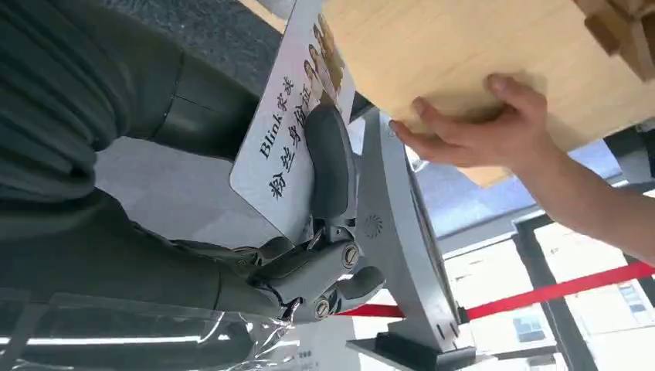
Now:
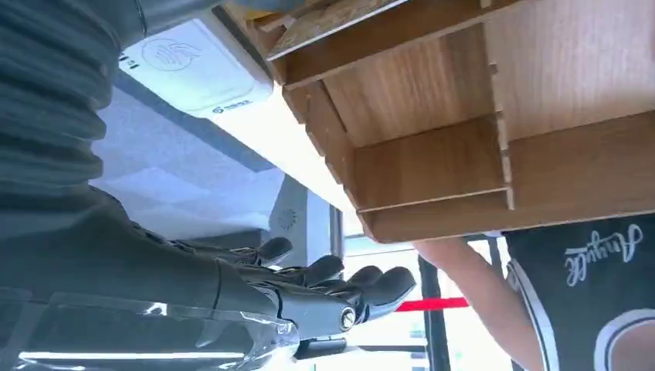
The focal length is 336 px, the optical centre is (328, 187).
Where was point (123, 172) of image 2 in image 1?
[202, 221]
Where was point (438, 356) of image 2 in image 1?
[575, 356]
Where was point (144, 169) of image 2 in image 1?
[220, 214]
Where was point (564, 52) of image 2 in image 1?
out of view
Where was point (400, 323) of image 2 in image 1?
[516, 323]
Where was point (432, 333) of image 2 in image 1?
[559, 328]
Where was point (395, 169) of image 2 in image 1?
out of view
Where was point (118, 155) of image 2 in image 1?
[195, 205]
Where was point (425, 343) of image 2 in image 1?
[553, 342]
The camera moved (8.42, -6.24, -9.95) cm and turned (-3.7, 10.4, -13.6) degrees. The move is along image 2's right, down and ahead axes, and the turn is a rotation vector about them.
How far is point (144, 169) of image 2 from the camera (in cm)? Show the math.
In image 1: (220, 214)
Lens distortion: small
With the camera's turn undone = (220, 214) rotated by (3.7, -10.4, 13.6) degrees = (147, 158)
Disparity in y = 158 − 169 = -11 px
Pixels from centre = 158 − 187 = -29 px
Depth = (focal length × move down − pixels from centre × move ahead) ÷ disparity = (336 × (-6.24) − (-29) × (-9.95)) ÷ (-11) = (-2096.64 − 288.55) ÷ (-11) = -2385.19 ÷ (-11) = 216.8 cm
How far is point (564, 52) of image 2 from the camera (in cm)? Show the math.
In image 1: out of view, so can't triangulate
Depth by eye ≈ 18.2 cm
